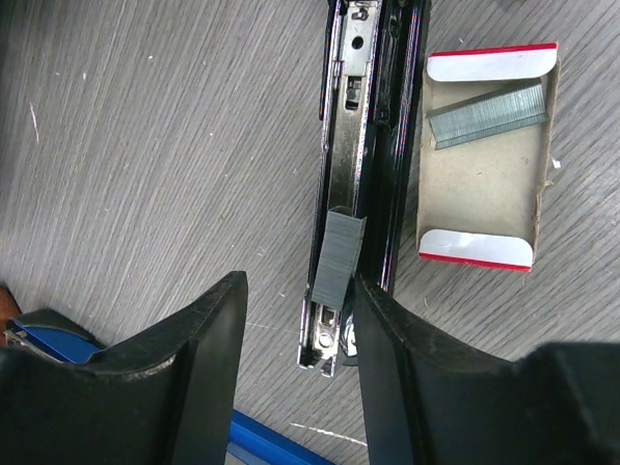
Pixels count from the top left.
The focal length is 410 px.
Of the two, pixel (399,206) and pixel (274,250), the farther is pixel (274,250).
Of pixel (586,56) and pixel (112,282), the more remote from the camera is pixel (112,282).
Looking through the camera, pixel (515,250) is about 13.9 cm away.
The depth of pixel (136,263) is 24.4 cm.
The camera sees pixel (536,339) at a depth of 15.1 cm.
Going straight from pixel (515,250) to pixel (399,206) covers 4.2 cm.
